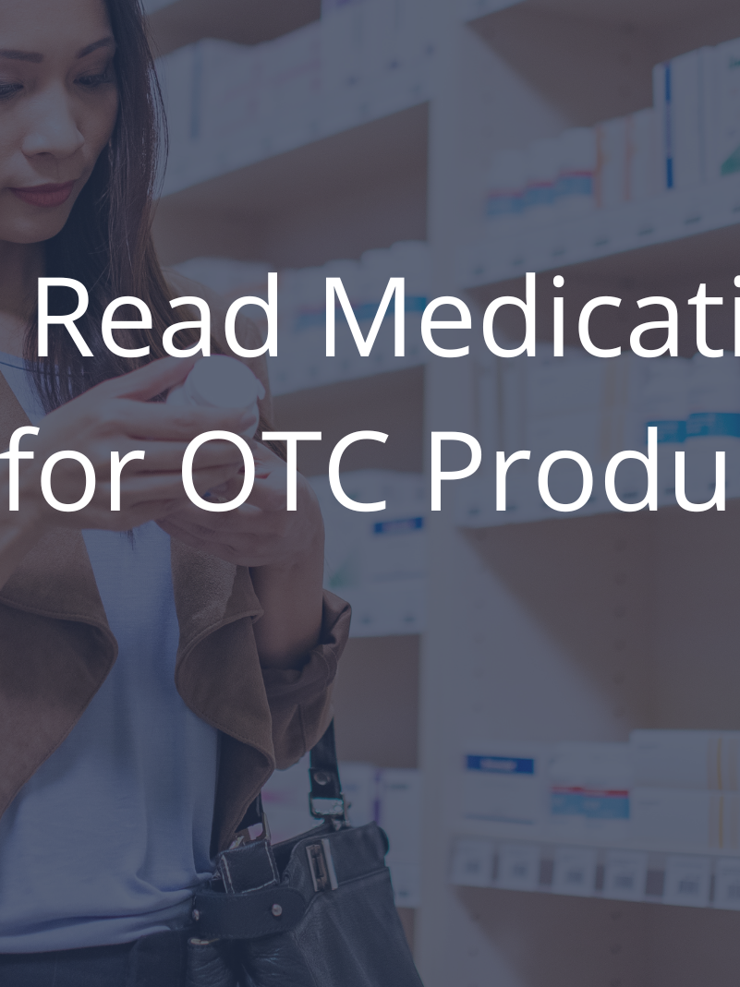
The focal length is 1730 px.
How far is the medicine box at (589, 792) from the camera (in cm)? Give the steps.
Opposite edges: (593, 743), (593, 838)
Physical size: about 14.9 cm
Size in the image = 838 - 743 = 95 px
Distance from the camera = focal length * physical size / size in the image = 1730 * 14.9 / 95 = 271.3 cm
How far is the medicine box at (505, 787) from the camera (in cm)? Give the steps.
Opposite edges: (455, 786), (545, 786)
Physical size: about 14.7 cm
Size in the image = 545 - 455 = 90 px
Distance from the camera = focal length * physical size / size in the image = 1730 * 14.7 / 90 = 282.6 cm
